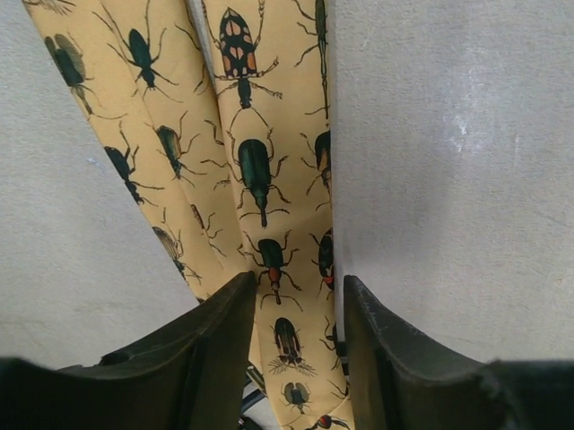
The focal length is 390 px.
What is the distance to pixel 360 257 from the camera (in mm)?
157

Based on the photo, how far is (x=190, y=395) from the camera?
7.1cm

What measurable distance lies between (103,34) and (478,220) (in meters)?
0.14

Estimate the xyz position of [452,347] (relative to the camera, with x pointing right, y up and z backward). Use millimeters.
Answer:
(81, -65, -183)

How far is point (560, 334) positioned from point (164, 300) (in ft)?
0.61

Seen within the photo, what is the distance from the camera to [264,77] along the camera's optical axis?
0.12 m

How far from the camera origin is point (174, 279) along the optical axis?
170 mm

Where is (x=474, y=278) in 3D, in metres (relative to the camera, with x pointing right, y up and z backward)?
(0.080, -0.027, -0.159)

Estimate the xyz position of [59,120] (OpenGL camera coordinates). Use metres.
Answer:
(-0.076, 0.032, -0.135)

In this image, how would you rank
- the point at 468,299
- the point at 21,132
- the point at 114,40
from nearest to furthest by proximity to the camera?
the point at 114,40, the point at 21,132, the point at 468,299

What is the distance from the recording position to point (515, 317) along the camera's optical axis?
0.556 ft

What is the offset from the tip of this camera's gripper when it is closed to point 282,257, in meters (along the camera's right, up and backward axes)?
(-0.006, 0.009, -0.001)

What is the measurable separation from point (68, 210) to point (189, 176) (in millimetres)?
54

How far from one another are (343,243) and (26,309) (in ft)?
0.49

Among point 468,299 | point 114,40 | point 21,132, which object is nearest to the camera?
point 114,40

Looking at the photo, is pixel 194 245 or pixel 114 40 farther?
pixel 194 245

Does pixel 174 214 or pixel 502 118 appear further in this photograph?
pixel 174 214

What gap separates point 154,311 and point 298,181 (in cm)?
9.8

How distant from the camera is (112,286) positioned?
17.5 cm

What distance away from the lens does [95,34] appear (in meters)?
0.11

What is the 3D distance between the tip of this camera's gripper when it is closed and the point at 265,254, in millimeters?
16

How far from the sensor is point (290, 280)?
156 millimetres

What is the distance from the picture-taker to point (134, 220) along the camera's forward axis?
0.15m

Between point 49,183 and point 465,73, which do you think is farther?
point 49,183

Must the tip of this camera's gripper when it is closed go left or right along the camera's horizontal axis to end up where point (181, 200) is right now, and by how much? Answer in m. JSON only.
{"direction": "left", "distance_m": 0.042}

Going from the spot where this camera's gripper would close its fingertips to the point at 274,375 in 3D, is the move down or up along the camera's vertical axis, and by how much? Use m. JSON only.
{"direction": "down", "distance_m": 0.051}

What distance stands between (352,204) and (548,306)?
0.11 meters
